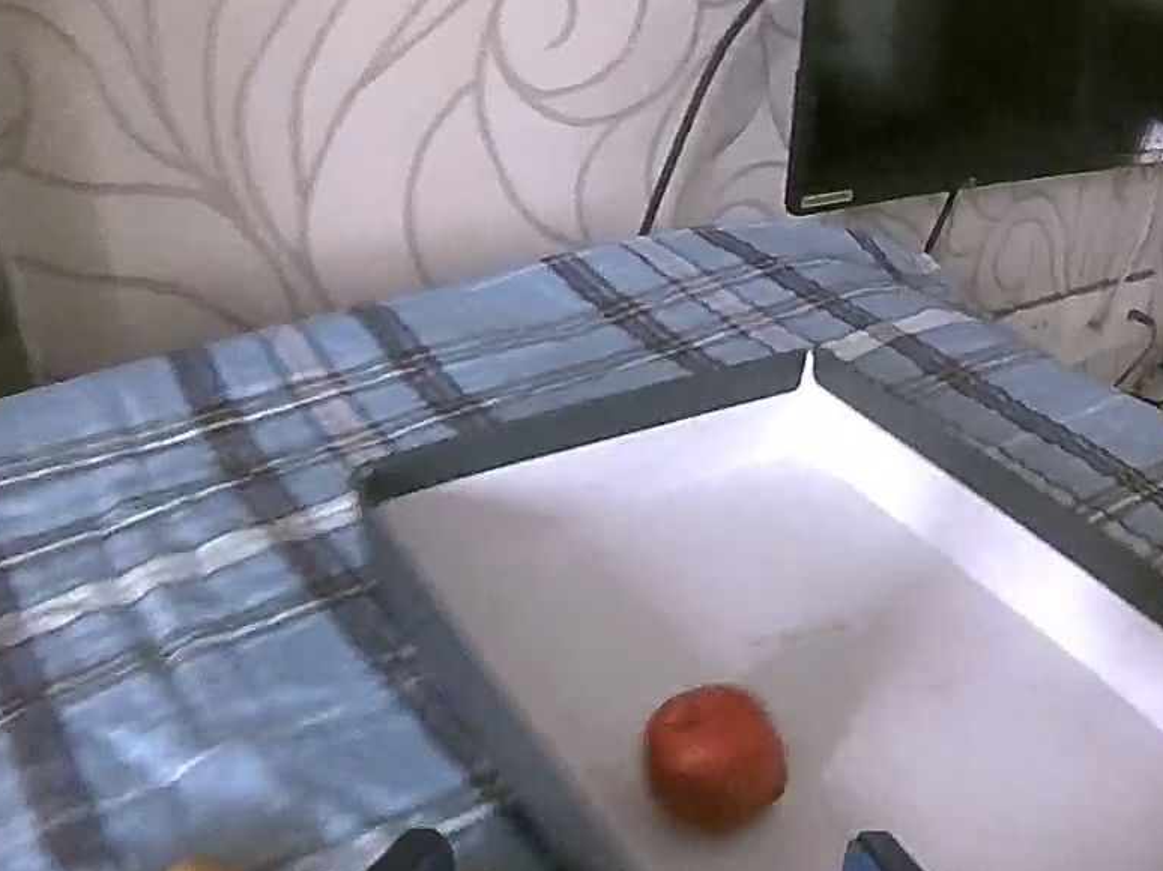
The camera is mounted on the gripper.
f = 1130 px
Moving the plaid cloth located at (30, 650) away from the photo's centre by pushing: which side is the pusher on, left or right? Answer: Right
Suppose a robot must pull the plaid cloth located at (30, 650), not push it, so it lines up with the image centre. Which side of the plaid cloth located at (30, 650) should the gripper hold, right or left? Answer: Right
